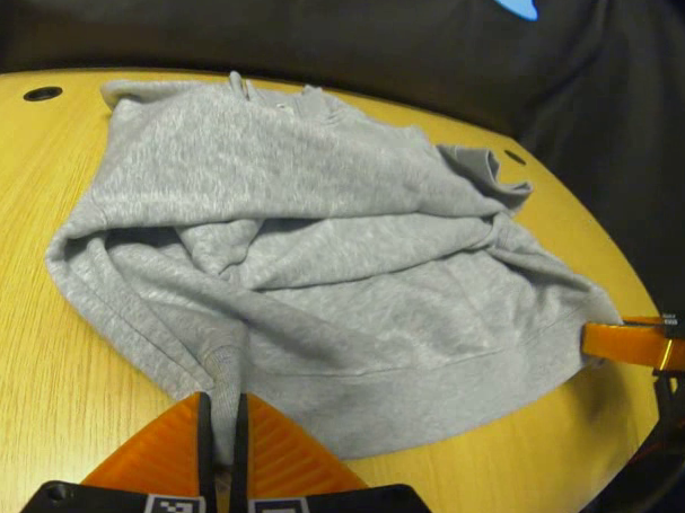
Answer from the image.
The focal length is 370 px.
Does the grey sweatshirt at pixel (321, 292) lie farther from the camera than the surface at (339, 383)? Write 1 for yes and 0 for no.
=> 1
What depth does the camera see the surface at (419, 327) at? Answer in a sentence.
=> From the viewpoint of this photo, the surface at (419, 327) is 224 mm away.
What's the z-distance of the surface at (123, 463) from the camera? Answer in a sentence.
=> The surface at (123, 463) is at a depth of 74 mm.
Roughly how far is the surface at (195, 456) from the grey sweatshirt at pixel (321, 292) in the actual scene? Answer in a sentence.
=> The distance from the surface at (195, 456) to the grey sweatshirt at pixel (321, 292) is 144 mm.
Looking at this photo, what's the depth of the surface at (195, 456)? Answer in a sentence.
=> The distance between the lens and the surface at (195, 456) is 88 mm.
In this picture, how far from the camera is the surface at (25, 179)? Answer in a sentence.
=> As far as I can tell, the surface at (25, 179) is 196 mm from the camera.
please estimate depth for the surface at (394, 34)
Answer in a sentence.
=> The distance from the camera to the surface at (394, 34) is 487 mm.
